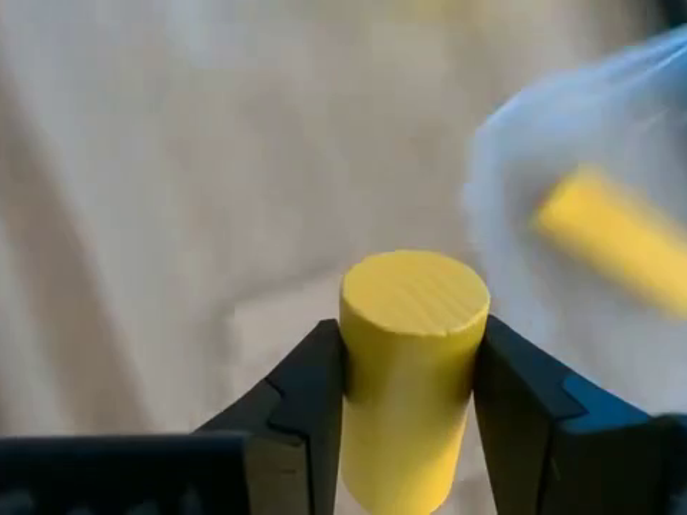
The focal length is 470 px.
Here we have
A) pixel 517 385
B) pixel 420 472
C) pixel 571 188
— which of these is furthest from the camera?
pixel 571 188

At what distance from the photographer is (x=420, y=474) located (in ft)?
0.323

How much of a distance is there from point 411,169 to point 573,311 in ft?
0.374

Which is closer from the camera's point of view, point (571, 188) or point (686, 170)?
point (571, 188)

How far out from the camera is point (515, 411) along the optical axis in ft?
0.217

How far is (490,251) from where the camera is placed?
243 mm

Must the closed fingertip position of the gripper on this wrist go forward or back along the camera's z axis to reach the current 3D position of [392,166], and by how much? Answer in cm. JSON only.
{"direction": "forward", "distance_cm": 13.7}

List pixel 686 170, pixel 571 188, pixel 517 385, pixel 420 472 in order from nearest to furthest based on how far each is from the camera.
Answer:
pixel 517 385 < pixel 420 472 < pixel 571 188 < pixel 686 170

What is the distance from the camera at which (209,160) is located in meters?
0.249

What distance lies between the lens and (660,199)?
24.0cm

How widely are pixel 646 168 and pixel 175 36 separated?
0.262 meters

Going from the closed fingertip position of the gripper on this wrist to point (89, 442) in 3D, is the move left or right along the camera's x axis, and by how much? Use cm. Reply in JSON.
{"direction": "left", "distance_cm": 3.3}

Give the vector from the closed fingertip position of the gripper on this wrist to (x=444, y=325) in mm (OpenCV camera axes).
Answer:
(4, -7, -27)

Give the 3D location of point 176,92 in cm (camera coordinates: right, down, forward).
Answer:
(-8.9, -8.9, 25.0)

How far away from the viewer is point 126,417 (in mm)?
249

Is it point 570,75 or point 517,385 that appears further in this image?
point 570,75

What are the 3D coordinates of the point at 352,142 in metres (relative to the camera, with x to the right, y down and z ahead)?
(0.005, -0.061, 0.246)

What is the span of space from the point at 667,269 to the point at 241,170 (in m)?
0.219

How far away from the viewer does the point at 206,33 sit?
0.250m

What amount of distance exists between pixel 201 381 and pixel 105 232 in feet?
0.311

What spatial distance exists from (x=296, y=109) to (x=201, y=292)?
11.0 centimetres

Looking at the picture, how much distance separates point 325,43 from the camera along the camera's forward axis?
24.7cm

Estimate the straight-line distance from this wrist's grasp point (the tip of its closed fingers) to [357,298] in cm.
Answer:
2.6

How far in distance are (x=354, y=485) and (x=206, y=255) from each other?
6.65 inches

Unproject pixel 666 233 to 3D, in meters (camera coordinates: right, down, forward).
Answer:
(0.155, -0.011, 0.216)

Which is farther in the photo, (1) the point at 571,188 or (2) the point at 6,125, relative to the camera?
(2) the point at 6,125

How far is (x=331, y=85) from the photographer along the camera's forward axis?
24.7cm
